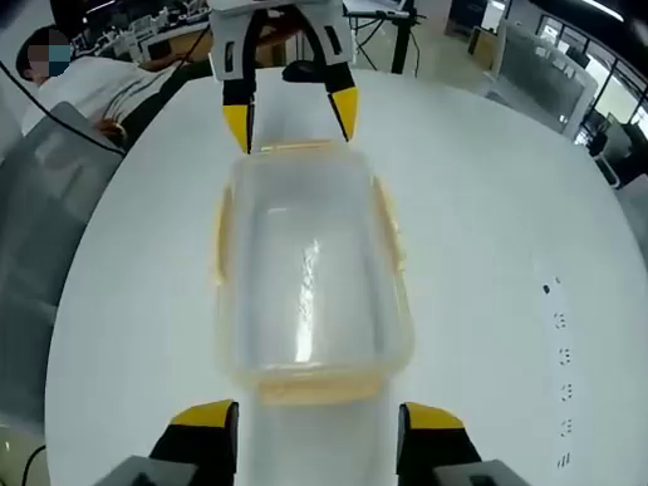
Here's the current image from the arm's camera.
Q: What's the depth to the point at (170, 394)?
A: around 6.5 in
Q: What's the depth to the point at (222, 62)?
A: around 6.1 in
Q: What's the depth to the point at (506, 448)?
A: around 5.5 in
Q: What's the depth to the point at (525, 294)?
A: around 8.7 in
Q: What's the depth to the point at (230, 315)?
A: around 8.1 in
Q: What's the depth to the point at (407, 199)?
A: around 11.0 in
